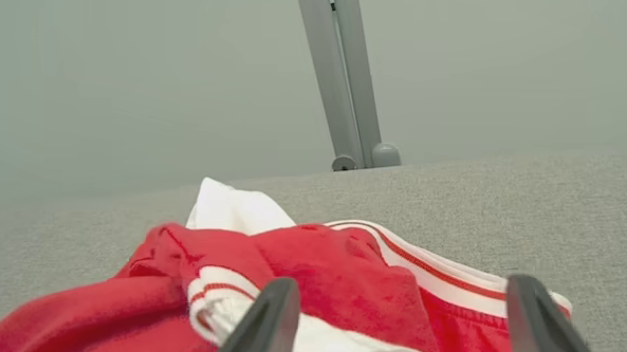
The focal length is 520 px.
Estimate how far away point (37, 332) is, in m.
0.202
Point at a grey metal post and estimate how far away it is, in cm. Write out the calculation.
Location: (330, 21)
Edges: (304, 25), (361, 12)
Span in the image = √((361 − 304)² + (25 − 12)²) = 58 px
Physical span ≈ 7.3 cm
Distance = focal length × physical span ÷ span in the image = 520 × 7.3 ÷ 58 = 65.4 cm
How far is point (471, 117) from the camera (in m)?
0.715
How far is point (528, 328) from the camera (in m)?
0.094
